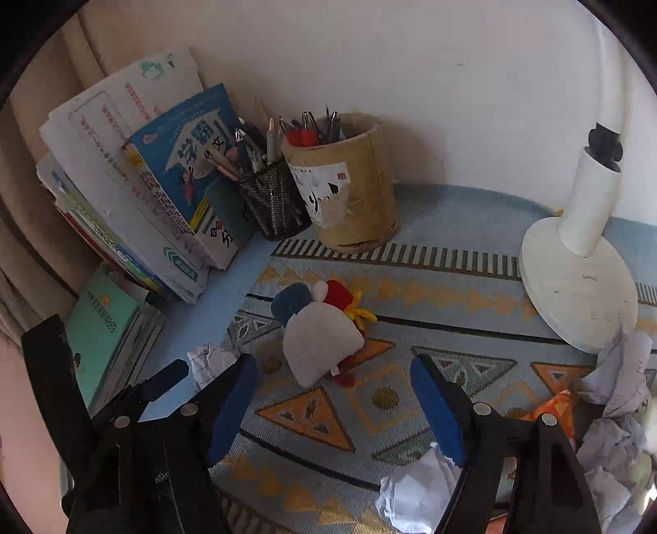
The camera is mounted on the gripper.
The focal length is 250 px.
**Could you tell me how far apart the point at <214, 136> and the point at <198, 153> really are?**
3.0cm

**Pick the farther one: the point at <348, 127> or the point at <118, 268>.**
The point at <118, 268>

**depth from camera for the point at <214, 136>**
22.7cm

**So how far away from us is the point at <198, 153> in this picture?**
21.8cm

**Please report the distance between the lens and the point at <522, 133>.**
15.9cm

**Report the point-to-point distance between the point at <254, 468> and the point at <348, 127>.**
30.5cm

**Compared with the point at <237, 308>, is the point at <254, 468> closer to the camera?**
Yes

